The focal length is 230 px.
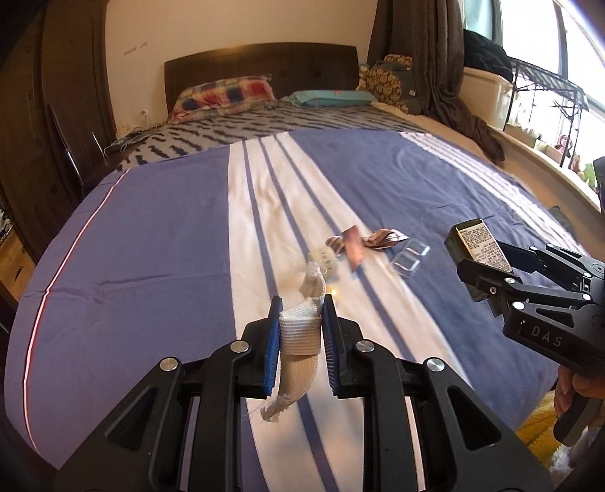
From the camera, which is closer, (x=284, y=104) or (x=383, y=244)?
(x=383, y=244)

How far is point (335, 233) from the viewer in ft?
1.07

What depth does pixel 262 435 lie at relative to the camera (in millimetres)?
140

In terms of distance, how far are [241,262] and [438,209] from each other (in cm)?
34.9

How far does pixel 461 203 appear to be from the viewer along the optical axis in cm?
40.7

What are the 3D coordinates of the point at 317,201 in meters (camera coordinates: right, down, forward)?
(0.025, -0.073, 0.394)

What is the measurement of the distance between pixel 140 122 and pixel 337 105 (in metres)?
1.49

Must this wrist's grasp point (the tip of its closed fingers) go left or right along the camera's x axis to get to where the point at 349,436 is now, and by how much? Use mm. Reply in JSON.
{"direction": "right", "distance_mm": 38}

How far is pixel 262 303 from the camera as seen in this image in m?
0.24

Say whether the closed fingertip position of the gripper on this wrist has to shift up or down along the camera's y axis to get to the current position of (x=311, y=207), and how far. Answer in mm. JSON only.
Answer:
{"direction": "up", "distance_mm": 94}

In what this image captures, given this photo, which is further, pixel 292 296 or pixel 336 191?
pixel 336 191

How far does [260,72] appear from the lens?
1322mm

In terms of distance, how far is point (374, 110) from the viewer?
120.3cm

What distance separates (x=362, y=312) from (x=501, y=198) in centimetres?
54.1

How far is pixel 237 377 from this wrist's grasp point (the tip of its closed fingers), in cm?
7.2

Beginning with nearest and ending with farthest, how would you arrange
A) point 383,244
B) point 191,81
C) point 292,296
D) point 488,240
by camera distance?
point 488,240, point 292,296, point 383,244, point 191,81

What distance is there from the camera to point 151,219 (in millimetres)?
376

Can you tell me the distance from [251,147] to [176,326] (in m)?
0.57

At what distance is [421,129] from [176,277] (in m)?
1.15

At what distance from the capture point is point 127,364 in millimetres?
175

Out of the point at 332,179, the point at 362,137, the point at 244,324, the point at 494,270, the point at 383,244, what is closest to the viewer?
the point at 494,270

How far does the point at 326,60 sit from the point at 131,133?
5.185ft

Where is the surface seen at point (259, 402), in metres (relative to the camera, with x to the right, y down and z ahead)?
(-0.037, 0.134, 0.163)

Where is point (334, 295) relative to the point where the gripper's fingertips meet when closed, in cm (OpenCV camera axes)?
(3.4, 2.1, 11.6)

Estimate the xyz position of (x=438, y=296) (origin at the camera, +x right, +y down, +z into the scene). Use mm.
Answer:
(158, 61, 236)

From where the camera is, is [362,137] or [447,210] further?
[362,137]

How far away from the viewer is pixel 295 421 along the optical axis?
151 mm
